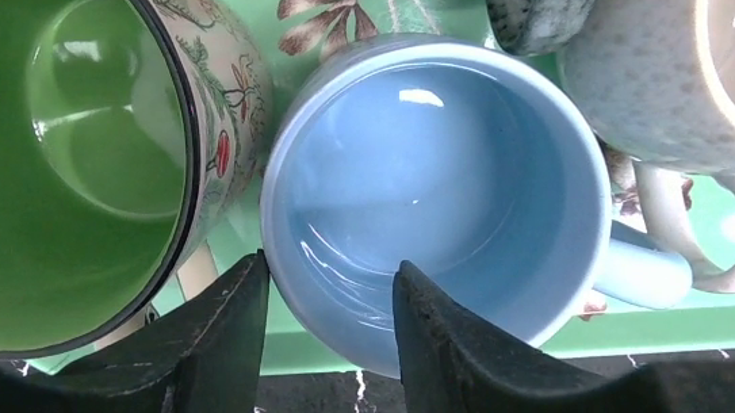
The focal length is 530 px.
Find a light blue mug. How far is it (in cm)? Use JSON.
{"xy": [440, 186], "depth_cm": 19.0}
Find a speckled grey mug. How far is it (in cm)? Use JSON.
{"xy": [670, 23], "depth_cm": 12.9}
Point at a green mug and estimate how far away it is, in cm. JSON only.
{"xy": [61, 104], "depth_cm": 20.9}
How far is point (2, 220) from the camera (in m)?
0.169
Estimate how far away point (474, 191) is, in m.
0.187
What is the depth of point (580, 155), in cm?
13.6
